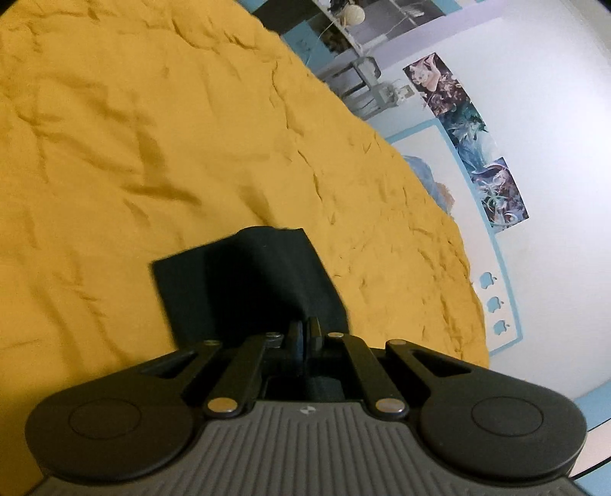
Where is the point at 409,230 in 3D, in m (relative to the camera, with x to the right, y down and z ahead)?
(0.372, -0.083, 1.004)

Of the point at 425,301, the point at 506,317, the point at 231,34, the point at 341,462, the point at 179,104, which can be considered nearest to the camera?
the point at 341,462

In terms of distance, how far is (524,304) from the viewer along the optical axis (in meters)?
1.52

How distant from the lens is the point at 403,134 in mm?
1720

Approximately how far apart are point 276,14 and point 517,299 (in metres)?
2.55

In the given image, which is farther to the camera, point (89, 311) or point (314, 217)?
point (314, 217)

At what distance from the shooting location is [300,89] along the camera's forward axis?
1.449 ft

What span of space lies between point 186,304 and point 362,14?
194.8 cm

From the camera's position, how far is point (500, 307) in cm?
156.1

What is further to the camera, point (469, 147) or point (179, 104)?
point (469, 147)

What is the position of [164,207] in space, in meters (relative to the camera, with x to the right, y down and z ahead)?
(-0.098, -0.031, 0.174)

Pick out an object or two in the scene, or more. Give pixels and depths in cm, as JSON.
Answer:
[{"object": "yellow bed cover", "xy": [114, 152], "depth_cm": 14.6}]

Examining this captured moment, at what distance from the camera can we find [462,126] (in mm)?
1569

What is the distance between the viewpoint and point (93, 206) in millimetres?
126

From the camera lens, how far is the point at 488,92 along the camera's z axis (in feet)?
4.68

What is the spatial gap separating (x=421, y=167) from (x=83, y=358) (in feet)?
4.83

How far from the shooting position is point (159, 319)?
14.1 centimetres

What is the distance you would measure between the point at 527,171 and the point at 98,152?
2.08m
